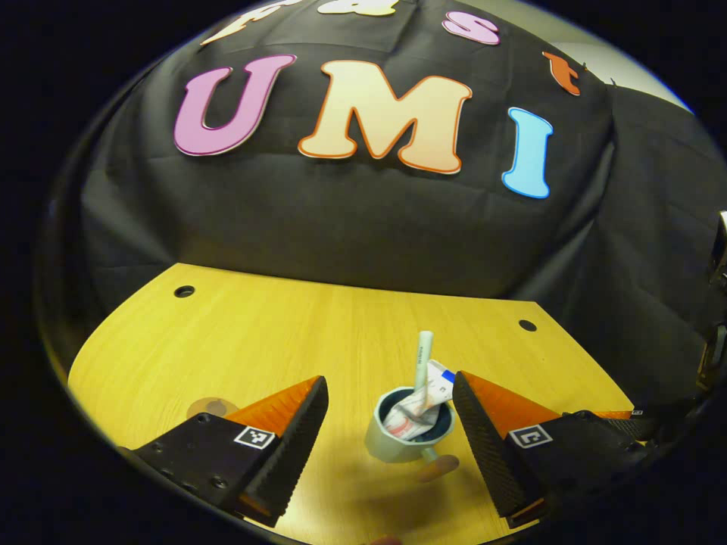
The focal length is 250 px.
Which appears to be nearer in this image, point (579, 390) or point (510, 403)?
point (510, 403)

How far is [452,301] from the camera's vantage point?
591 millimetres

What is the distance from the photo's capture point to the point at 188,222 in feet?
1.617

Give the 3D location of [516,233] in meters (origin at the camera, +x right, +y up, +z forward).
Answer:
(0.386, 0.117, 0.520)

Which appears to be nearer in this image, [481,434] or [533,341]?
[481,434]

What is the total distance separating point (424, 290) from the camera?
61.8 centimetres

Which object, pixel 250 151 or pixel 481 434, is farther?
pixel 250 151

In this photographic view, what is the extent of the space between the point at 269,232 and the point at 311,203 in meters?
0.127

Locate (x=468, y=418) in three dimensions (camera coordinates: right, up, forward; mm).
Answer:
(52, -87, 96)

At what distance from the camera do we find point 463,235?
53.1cm

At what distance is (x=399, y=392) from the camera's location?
201mm

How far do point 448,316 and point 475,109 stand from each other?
1.806 ft

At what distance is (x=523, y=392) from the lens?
29.8 centimetres

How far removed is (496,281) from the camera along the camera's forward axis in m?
0.600

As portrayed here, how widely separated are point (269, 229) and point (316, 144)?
23.7cm

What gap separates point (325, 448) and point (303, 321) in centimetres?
27.8

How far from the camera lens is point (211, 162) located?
1.369 ft

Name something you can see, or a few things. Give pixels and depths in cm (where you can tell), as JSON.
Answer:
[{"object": "crumpled toothpaste tube", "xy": [429, 393]}, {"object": "wooden desktop", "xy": [249, 341], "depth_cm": 37.1}, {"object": "coaster", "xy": [209, 407], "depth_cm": 22.5}, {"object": "white toothbrush", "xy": [424, 353]}, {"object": "pale green cup", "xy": [393, 443], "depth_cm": 15.7}]
